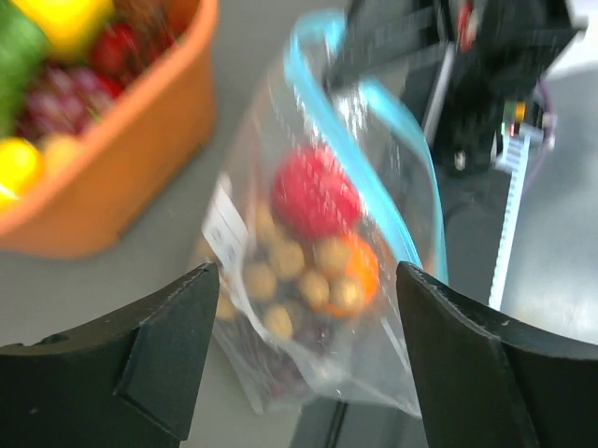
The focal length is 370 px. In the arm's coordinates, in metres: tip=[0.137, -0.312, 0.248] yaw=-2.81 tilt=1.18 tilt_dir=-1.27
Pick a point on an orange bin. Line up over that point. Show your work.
Orange bin: at (78, 212)
Going straight down, the gripper lands at: (289, 313)
Gap right in the image ≈ -0.155 m
Gap up in the image ≈ 0.060 m
Image right, in the arm's axes = (cos(yaw), sin(yaw)) = (cos(-2.81), sin(-2.81)) = (-0.946, -0.326)
Image up, in the arm's axes = (-sin(yaw), cos(yaw)) = (0.326, -0.946)
Move = gap right × image right + gap up × image up = -0.155 × (-0.946, -0.326) + 0.060 × (0.326, -0.946) = (0.166, -0.006) m
Target = tip + move = (0.137, -0.312) + (0.166, -0.006) = (0.303, -0.318) m
Length of the move = √(0.166² + (-0.006)²) = 0.166 m
Lined up before moving (within 0.02 m)? 0.166 ≥ 0.02, so no
